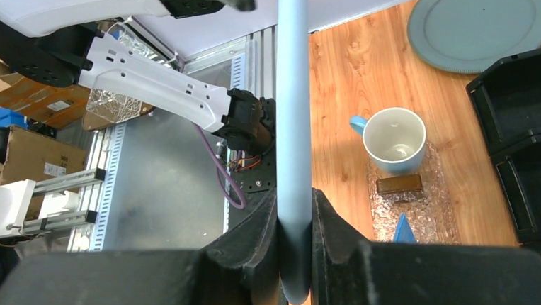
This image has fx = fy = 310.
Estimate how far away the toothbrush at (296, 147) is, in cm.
10.9
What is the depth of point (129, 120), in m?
0.828
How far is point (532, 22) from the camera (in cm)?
48.4
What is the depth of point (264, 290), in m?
0.069
